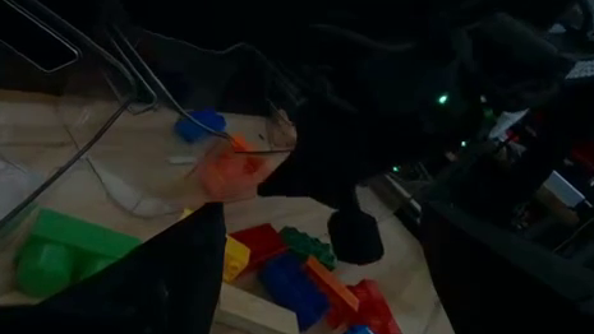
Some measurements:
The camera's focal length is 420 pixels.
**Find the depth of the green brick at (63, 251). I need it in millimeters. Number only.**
247

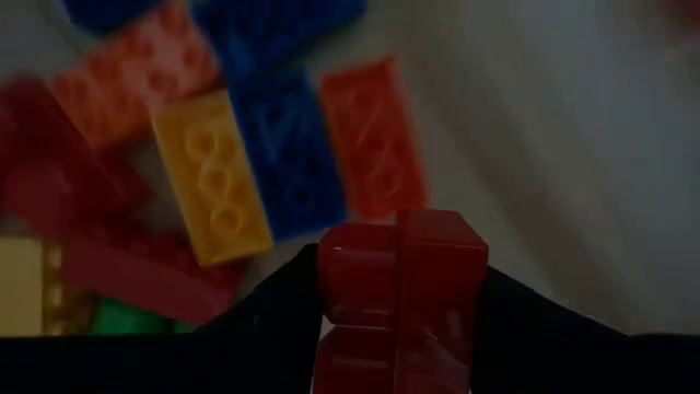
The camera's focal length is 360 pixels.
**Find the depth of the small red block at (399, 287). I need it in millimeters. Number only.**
81

